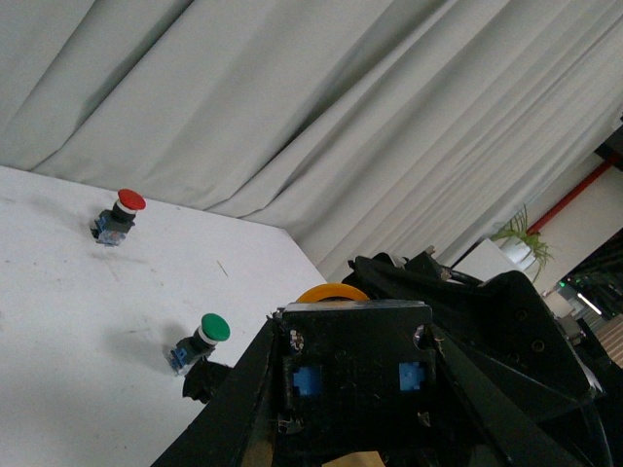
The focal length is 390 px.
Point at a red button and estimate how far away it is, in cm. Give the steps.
Location: (130, 198)
Endpoints: (121, 190), (141, 210)
Size in pixels = √((141 − 121)² + (210 − 190)²) = 28 px
Real size ≈ 3.6 cm
Depth = focal length × real size / size in pixels = 390 × 3.6 / 28 = 50.1 cm
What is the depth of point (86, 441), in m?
0.33
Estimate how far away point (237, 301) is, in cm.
66.4
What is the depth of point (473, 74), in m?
0.94
